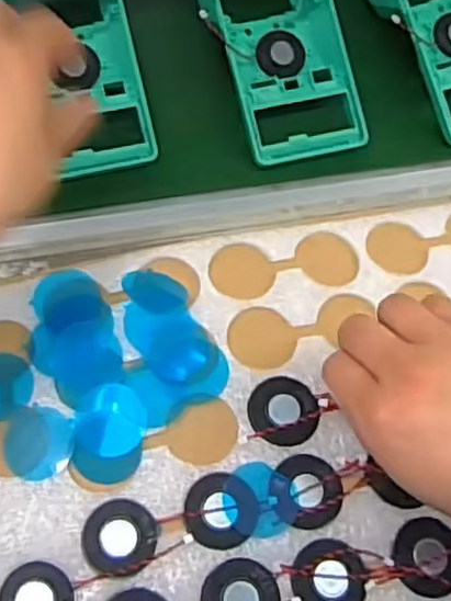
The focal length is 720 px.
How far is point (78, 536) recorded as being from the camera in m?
0.325

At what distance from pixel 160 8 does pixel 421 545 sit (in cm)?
41.4

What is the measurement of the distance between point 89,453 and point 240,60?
0.294 meters

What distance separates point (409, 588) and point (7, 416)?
0.671 ft

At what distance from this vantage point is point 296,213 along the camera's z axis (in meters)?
0.474

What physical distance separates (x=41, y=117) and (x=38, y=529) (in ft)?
0.600

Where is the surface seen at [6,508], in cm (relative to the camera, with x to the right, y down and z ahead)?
(-10.2, 9.7, 32.7)

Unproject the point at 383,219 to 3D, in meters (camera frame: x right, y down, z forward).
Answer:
(0.089, -0.045, 0.412)

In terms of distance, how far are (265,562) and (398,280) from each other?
16.5cm

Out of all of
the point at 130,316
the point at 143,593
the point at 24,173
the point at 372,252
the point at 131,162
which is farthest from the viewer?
the point at 131,162

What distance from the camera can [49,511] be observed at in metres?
0.327

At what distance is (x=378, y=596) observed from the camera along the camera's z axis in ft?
1.067

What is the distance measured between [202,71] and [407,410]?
0.338 metres

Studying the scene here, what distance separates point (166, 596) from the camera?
1.040ft

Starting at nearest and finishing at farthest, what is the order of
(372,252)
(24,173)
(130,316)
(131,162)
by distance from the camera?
(24,173), (130,316), (372,252), (131,162)

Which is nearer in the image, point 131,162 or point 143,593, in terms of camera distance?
point 143,593

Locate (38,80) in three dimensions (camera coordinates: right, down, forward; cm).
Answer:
(-7.6, -8.9, 28.9)

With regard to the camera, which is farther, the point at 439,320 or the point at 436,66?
the point at 436,66

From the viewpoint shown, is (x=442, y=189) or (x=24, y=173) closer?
(x=24, y=173)

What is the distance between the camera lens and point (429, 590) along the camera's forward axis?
328 mm

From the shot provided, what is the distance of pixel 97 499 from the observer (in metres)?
0.332

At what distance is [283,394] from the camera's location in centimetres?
35.6

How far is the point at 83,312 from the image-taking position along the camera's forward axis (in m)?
0.365
